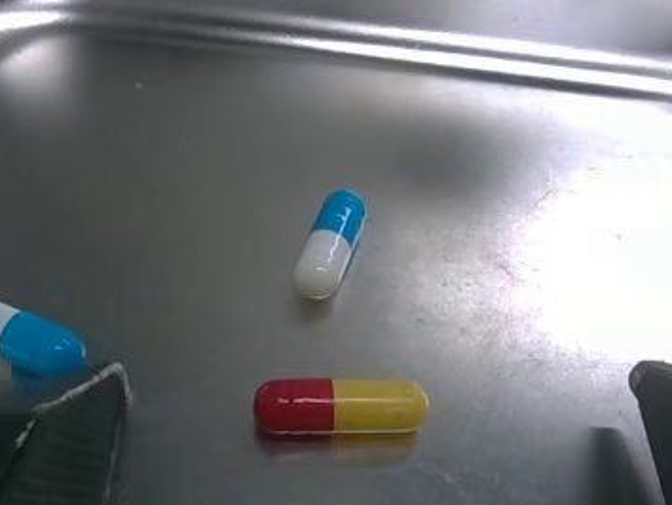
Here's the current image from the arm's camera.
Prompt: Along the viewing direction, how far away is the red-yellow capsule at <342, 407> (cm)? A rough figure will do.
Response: 10 centimetres or so.

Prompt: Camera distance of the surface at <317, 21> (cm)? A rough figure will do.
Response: 15 centimetres or so.

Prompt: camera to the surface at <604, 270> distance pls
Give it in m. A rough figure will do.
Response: That's 0.12 metres.

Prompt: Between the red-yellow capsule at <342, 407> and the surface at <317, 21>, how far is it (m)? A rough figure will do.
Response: About 0.08 metres, straight-line.

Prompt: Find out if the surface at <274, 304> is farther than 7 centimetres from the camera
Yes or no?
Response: yes

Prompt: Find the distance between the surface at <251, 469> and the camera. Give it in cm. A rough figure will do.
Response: Maybe 10 centimetres.

